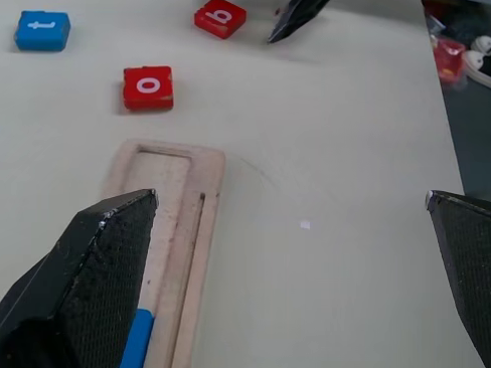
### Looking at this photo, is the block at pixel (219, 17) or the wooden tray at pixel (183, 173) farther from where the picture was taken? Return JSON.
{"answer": "block"}

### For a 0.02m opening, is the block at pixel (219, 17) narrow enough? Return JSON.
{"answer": false}

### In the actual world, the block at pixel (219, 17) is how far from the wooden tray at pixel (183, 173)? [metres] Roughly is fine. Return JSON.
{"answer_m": 0.14}

